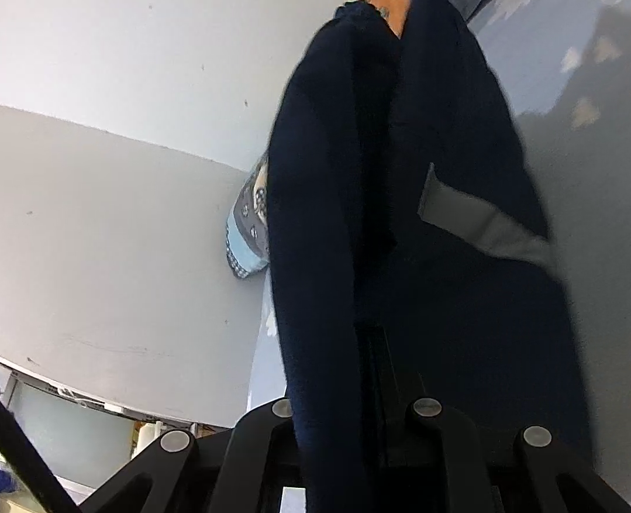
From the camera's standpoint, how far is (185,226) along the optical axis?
4.315 feet

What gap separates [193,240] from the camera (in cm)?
130.7

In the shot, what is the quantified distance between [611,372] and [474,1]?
0.500m

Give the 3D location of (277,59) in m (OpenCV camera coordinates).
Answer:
(-0.138, -0.651, 1.077)

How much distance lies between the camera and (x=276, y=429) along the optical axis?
0.240ft

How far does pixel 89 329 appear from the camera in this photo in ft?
3.292

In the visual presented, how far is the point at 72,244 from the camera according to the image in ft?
3.536

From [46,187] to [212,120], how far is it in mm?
730

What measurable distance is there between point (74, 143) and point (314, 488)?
163.2 centimetres

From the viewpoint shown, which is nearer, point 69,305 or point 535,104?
point 535,104

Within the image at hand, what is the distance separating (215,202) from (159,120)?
0.420 m

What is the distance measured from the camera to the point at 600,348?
0.181 m

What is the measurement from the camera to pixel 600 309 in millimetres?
189

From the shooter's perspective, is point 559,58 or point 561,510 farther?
point 559,58

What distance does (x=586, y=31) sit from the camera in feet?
0.736

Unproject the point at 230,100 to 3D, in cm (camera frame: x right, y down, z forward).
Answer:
(-32.6, -57.1, 123.1)

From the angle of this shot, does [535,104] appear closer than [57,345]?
Yes
